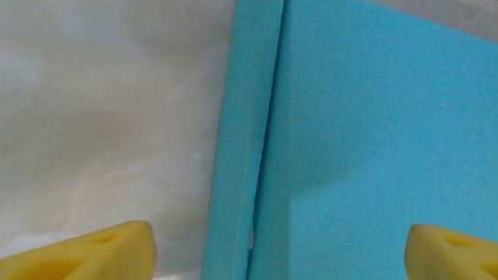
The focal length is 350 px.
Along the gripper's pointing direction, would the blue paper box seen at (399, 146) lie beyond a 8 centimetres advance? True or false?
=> false
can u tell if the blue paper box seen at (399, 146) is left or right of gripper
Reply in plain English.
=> From the hand's current position, the blue paper box seen at (399, 146) is to the right.
